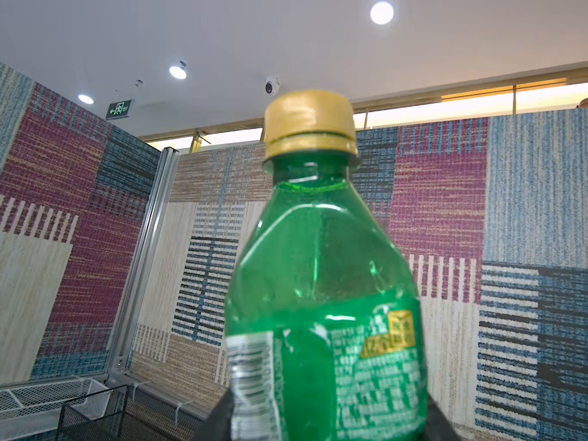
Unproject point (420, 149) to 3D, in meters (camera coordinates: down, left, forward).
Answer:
(-0.114, -0.217, 0.479)

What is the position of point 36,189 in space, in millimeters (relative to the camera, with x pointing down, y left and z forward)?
(-56, 501, 637)

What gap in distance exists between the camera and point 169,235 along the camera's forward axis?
2.565ft

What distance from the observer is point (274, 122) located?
0.091 metres

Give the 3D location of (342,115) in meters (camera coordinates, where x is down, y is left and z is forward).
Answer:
(-0.030, -0.015, 0.089)

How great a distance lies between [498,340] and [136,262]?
799 millimetres

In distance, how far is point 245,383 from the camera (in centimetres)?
6.8

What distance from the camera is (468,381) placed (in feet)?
1.236

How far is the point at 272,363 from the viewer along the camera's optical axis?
0.217ft

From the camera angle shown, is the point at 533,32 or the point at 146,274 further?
the point at 533,32

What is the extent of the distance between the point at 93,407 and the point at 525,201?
0.869 metres

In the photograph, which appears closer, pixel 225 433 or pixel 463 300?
pixel 225 433

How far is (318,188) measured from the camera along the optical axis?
8.4cm

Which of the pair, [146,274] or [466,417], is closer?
[466,417]

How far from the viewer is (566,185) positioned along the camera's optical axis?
1.185 ft

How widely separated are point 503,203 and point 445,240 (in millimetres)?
96

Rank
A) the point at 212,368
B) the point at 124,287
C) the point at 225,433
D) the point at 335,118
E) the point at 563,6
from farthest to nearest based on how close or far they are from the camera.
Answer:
the point at 563,6 → the point at 124,287 → the point at 212,368 → the point at 335,118 → the point at 225,433

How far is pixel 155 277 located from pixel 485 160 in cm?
76.3

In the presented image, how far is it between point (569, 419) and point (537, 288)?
148 mm

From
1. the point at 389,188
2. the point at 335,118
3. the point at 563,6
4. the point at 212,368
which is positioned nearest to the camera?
the point at 335,118

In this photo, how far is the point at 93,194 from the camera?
2.355 feet

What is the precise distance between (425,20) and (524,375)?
1721 millimetres

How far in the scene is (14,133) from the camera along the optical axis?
1.997 feet
